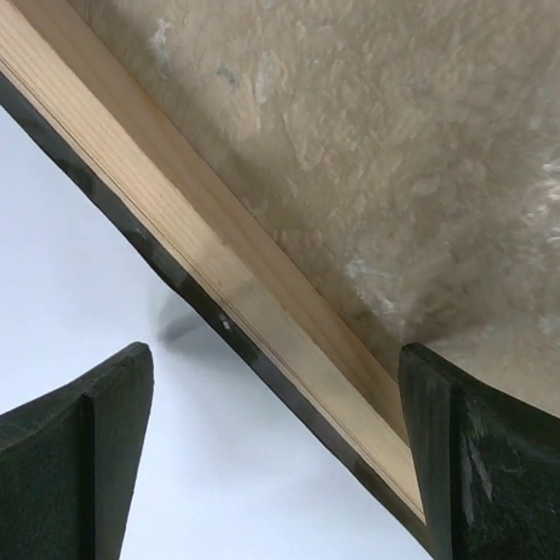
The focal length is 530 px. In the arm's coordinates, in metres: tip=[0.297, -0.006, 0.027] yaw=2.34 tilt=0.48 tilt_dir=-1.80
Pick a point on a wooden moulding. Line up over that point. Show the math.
Wooden moulding: pixel (133, 144)
Going straight down, the gripper lands at: (275, 353)
Error right in the image ≈ -0.029 m
Error up in the image ≈ 0.059 m
Image right, in the arm's axes = (cos(yaw), sin(yaw)) = (cos(2.34), sin(2.34)) = (-0.696, 0.718)
Image up, in the arm's axes = (-sin(yaw), cos(yaw)) = (-0.718, -0.696)
Move = error right * image right + error up * image up = -0.029 * (-0.696, 0.718) + 0.059 * (-0.718, -0.696) = (-0.022, -0.062) m
New position = tip + move = (0.297, -0.006) + (-0.022, -0.062) = (0.275, -0.068) m
Length of the move = sqrt((-0.022)^2 + (-0.062)^2) = 0.066 m
Already lined up (within 0.02 m)? 0.066 >= 0.02, so no
